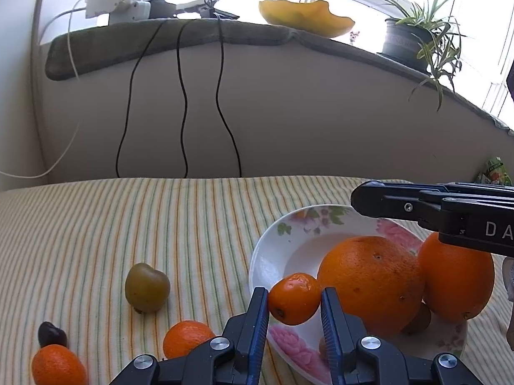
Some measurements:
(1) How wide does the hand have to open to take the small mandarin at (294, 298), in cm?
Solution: approximately 2.6 cm
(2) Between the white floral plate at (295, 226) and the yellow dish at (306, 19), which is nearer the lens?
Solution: the white floral plate
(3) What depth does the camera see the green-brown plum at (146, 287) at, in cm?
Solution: approximately 14.0 cm
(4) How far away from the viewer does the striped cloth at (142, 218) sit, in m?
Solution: approximately 0.209 m
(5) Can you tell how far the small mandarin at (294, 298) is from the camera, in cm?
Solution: approximately 10.8 cm
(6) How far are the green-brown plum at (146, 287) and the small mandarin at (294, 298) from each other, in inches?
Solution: approximately 3.9 in
